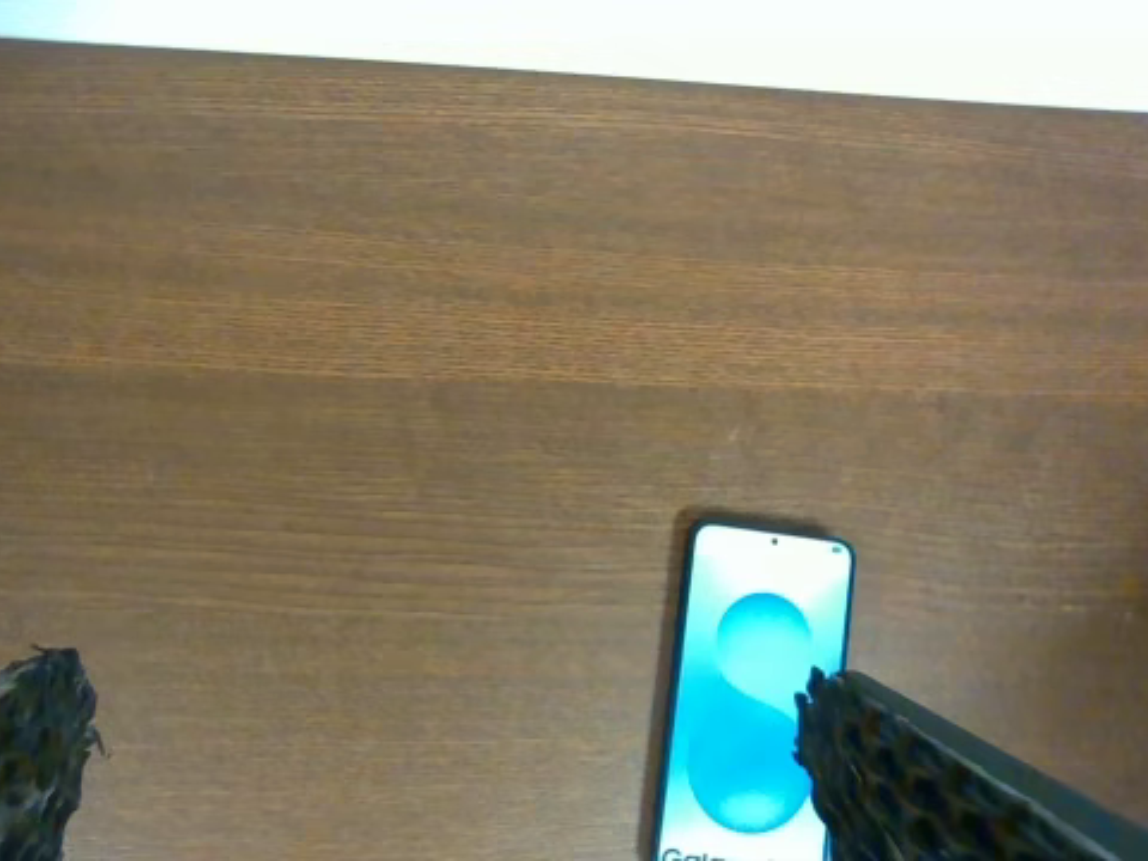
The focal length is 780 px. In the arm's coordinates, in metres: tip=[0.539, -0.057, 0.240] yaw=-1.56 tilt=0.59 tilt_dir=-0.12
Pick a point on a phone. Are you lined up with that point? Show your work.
Phone: pixel (764, 613)
Spot straight below the gripper: (408, 581)
Offset right in the picture ≈ 0.158 m
Offset up in the picture ≈ -0.014 m
Picture right, in the arm's axes = (cos(yaw), sin(yaw)) = (cos(-1.56), sin(-1.56)) = (0.011, -1.000)
Picture up, in the arm's axes = (-sin(yaw), cos(yaw)) = (1.000, 0.011)
Move = offset right · picture right + offset up · picture up = 0.158 · (0.011, -1.000) + (-0.014) · (1.000, 0.011) = (-0.012, -0.158) m
Goal = tip + move = (0.539, -0.057) + (-0.012, -0.158) = (0.527, -0.215) m
Length of the move = √((-0.012)² + (-0.158)²) = 0.158 m
Lined up (within 0.02 m)? 0.158 ≥ 0.02, so no
